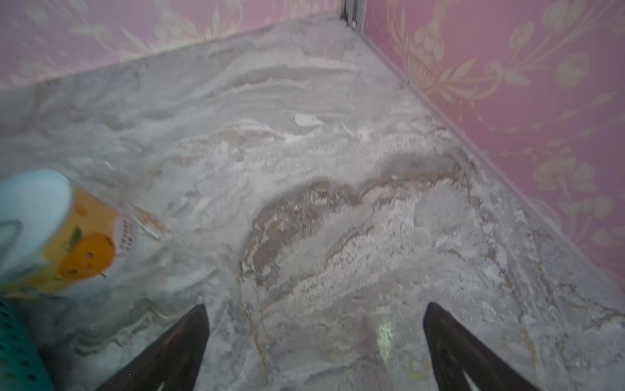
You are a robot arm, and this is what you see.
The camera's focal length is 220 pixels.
Relative to the camera, the spot at 370,223 sits at a depth of 23.6 cm.
Relative to the camera, the spot at 357,107 sits at a depth of 33.6 cm.
Relative to the camera, the spot at 486,304 sits at a depth of 19.9 cm.
Relative to the camera, the spot at 572,78 sits at a depth of 22.9 cm.
Relative to the camera, the spot at 303,144 sits at a depth of 29.8 cm.
